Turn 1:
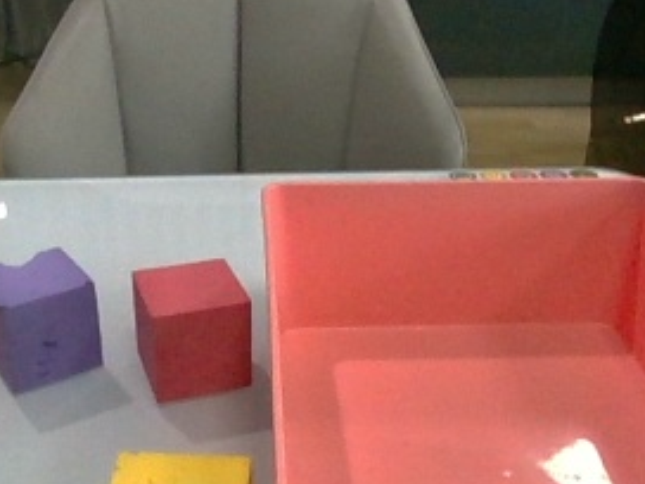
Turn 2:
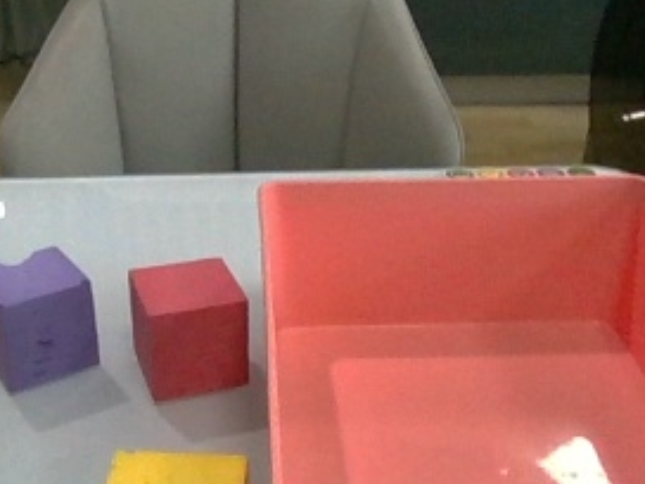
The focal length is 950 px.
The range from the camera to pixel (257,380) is 578 mm.
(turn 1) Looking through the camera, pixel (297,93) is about 1051 mm away.
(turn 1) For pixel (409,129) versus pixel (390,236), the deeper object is pixel (409,129).
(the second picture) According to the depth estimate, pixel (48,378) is 567 mm from the camera.
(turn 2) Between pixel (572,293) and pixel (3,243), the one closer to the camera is pixel (572,293).
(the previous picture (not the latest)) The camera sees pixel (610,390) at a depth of 577 mm.
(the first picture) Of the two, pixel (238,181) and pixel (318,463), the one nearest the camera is pixel (318,463).
